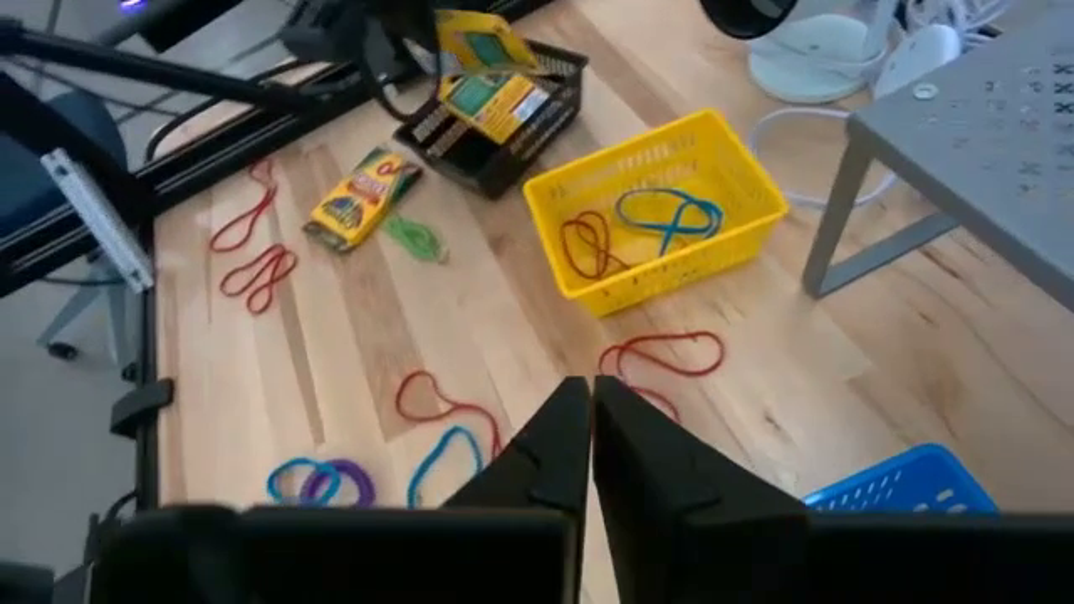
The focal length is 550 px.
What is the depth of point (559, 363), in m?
0.392
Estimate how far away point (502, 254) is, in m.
0.457
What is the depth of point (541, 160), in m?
0.501
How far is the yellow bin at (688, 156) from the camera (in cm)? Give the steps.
Real size ≈ 11.6 cm
Opposite edges: (630, 140), (687, 282)
Apparent size = √((687 − 630)² + (282 − 140)²) = 153 px
Depth = focal length × real size / apparent size = 550 × 11.6 / 153 = 41.7 cm
